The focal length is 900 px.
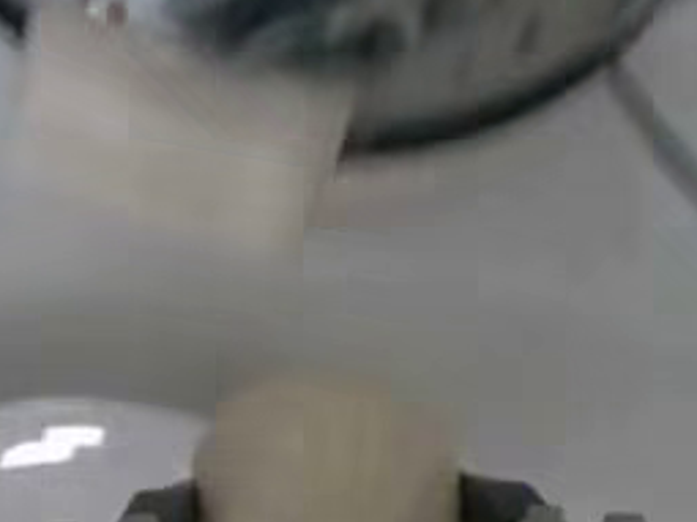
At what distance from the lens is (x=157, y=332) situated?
0.421 m

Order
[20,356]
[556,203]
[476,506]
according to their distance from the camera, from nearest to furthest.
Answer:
[476,506] < [20,356] < [556,203]

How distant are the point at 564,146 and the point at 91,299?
0.805ft

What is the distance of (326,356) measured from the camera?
431 mm

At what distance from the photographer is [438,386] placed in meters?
0.436

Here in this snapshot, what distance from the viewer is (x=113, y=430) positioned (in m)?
0.391

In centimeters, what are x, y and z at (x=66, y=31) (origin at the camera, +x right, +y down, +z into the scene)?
(-7.2, -5.8, 23.0)

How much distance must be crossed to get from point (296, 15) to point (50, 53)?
0.091m

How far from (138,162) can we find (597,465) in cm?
30.0

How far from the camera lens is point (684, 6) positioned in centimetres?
48.3

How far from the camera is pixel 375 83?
0.970 ft

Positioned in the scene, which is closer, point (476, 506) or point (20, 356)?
point (476, 506)

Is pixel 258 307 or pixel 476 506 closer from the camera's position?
pixel 476 506

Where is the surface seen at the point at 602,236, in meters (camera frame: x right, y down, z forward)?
(0.127, -0.012, 0.459)

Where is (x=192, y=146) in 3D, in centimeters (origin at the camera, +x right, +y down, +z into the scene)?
(-4.1, -3.0, 23.5)

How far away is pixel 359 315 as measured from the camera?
0.436 meters

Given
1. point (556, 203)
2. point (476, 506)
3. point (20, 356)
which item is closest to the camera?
point (476, 506)

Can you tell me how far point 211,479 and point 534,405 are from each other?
0.251 metres

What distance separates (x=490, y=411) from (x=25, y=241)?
0.775ft

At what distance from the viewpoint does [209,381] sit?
42.1cm

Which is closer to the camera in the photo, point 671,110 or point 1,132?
point 1,132

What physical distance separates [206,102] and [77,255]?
211 millimetres

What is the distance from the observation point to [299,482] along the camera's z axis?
8.68 inches
